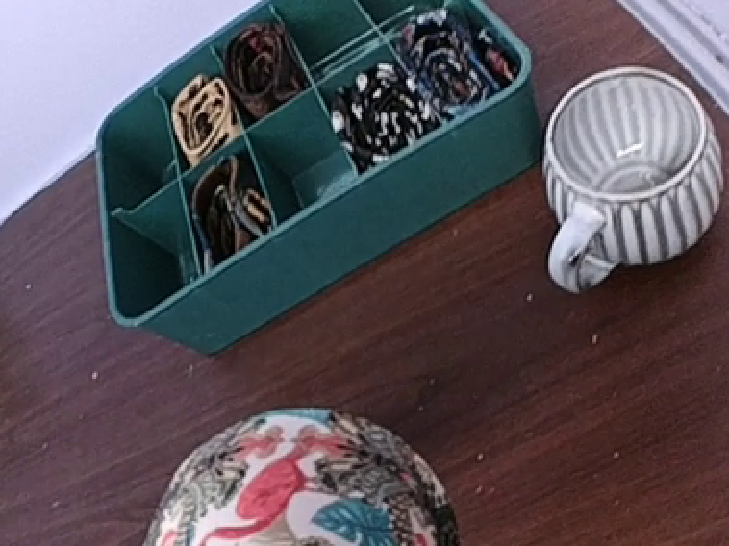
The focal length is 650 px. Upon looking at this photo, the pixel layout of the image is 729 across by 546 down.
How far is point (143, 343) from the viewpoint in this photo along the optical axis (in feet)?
1.640

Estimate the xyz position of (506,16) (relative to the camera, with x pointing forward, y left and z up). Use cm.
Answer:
(49.5, -11.5, 20.9)

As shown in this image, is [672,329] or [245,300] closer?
[672,329]

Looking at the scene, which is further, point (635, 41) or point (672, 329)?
point (635, 41)

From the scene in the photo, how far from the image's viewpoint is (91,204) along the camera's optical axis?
0.621 m

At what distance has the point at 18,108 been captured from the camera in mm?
640

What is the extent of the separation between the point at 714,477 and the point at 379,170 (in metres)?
0.243

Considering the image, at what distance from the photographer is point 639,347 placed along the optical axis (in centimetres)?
33.6

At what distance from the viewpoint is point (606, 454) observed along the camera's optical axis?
318 mm

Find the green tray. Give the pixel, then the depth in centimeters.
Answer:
(333, 258), 41.5 centimeters

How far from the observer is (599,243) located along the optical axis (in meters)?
0.309

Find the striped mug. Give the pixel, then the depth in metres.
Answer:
[631,172], 0.338 metres

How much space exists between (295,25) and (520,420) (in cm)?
36.2

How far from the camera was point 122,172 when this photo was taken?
51.4 cm

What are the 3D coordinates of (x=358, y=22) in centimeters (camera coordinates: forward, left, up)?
(52.3, 0.4, 21.1)

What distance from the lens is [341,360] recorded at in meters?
0.414

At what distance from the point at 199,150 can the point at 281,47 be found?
0.102 metres

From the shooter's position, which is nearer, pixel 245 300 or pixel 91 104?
pixel 245 300

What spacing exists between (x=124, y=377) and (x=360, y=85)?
28.9cm
